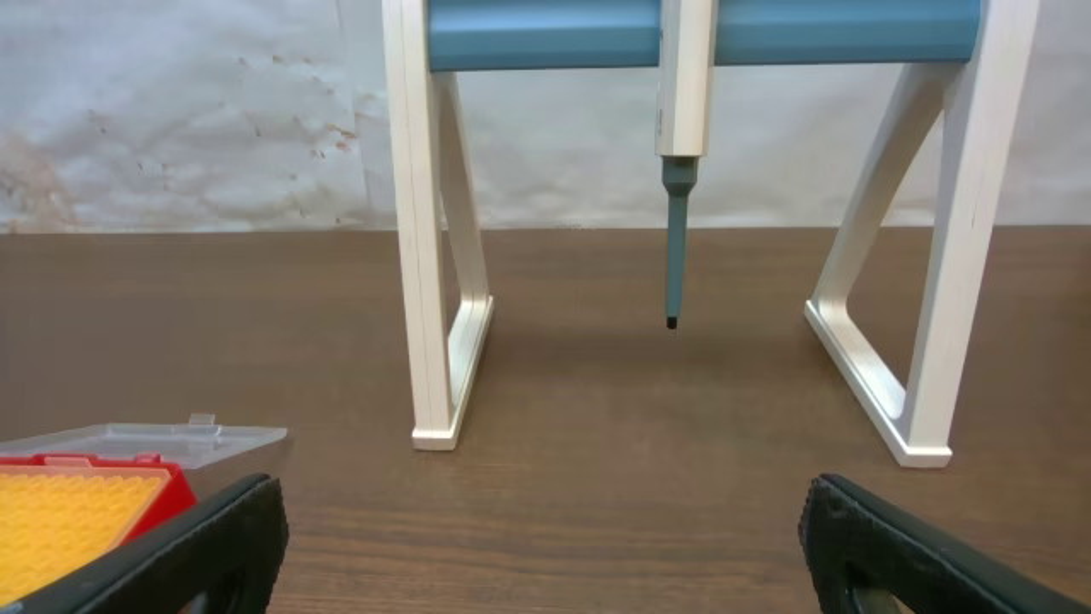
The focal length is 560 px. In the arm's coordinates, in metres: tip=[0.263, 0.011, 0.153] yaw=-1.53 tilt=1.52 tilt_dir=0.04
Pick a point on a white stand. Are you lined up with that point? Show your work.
White stand: pixel (972, 91)
Where the gripper would land, going straight down: below the image
Offset right in the image ≈ 0.194 m
Offset up in the image ≈ 0.203 m
Image right, in the arm's axes = (cos(yaw), sin(yaw)) = (cos(-1.53), sin(-1.53)) = (0.041, -0.999)
Image up, in the arm's axes = (-sin(yaw), cos(yaw)) = (0.999, 0.041)
Move = offset right × image right + offset up × image up = 0.194 × (0.041, -0.999) + 0.203 × (0.999, 0.041) = (0.211, -0.185) m
Goal = tip + move = (0.263, 0.011) + (0.211, -0.185) = (0.474, -0.174) m
Distance to move = √(0.211² + (-0.185)²) = 0.281 m
Lined up (within 0.02 m)? 0.281 ≥ 0.02, so no
